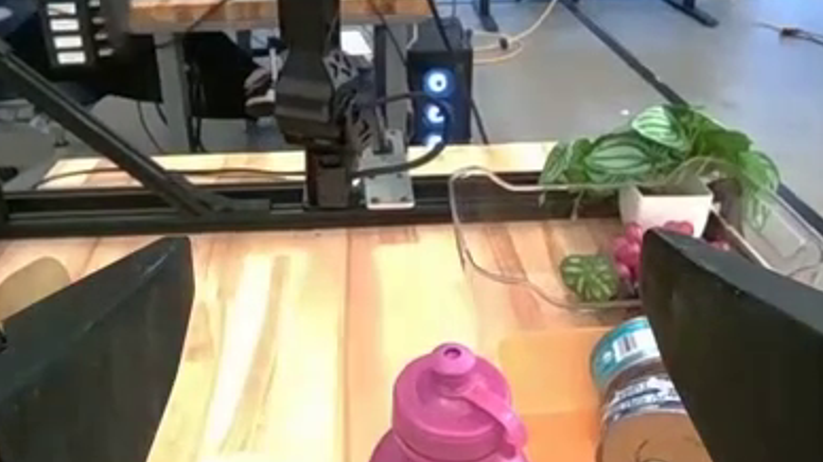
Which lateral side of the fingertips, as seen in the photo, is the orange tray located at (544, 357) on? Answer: right
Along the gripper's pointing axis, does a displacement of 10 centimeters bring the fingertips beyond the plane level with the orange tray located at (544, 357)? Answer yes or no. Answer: no
